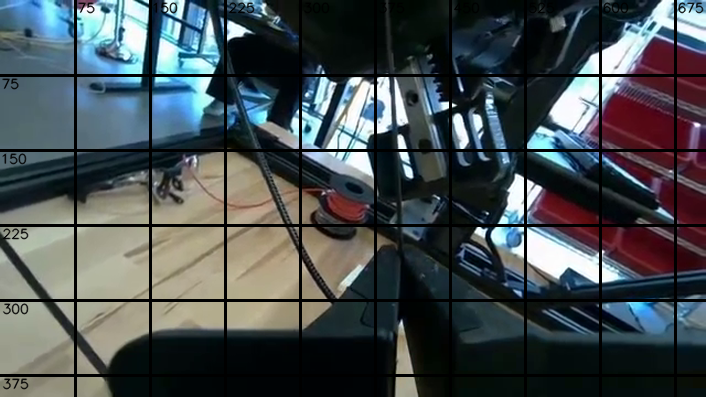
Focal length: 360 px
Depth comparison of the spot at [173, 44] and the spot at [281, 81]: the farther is the spot at [173, 44].
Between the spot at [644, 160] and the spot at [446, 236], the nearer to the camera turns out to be the spot at [446, 236].
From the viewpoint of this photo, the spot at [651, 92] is 6.0 ft away.
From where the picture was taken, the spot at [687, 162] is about 5.8 ft away.
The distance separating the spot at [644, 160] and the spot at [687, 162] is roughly 0.6 ft.
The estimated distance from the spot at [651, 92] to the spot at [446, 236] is 6.6 ft.
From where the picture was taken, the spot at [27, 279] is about 0.9 ft away.
